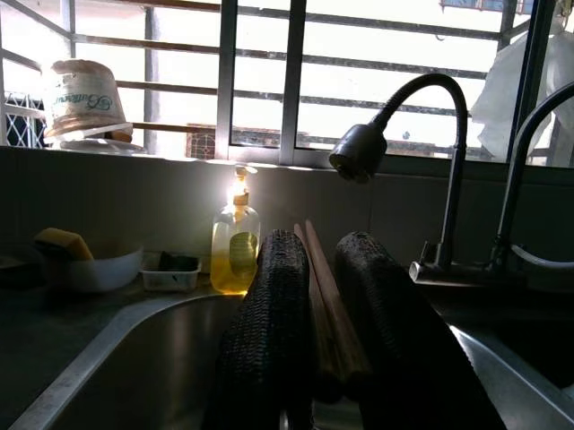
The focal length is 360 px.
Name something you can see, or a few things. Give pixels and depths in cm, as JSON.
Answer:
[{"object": "chopsticks", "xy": [331, 309], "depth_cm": 7.7}]

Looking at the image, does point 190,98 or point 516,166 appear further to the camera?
point 190,98

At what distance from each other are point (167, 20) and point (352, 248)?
0.905 meters

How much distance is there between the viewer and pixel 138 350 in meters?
0.419

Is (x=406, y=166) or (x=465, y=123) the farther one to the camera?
(x=406, y=166)

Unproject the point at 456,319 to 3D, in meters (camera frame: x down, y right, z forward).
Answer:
(0.156, 0.241, 0.517)

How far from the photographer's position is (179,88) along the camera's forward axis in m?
0.849

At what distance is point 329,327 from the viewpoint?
0.239ft

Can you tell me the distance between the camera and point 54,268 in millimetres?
475

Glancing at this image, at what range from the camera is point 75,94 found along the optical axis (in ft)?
2.530

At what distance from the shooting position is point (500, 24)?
0.709m

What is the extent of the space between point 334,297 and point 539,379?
0.431 m

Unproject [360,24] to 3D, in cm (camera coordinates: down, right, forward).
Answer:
(-35.0, 13.7, 68.0)

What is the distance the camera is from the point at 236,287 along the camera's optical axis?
54.9 centimetres

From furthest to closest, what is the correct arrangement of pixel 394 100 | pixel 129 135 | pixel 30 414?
pixel 129 135 > pixel 394 100 > pixel 30 414

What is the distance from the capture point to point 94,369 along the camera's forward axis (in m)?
0.339

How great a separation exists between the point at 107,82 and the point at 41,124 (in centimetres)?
16.3

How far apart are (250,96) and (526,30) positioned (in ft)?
1.804
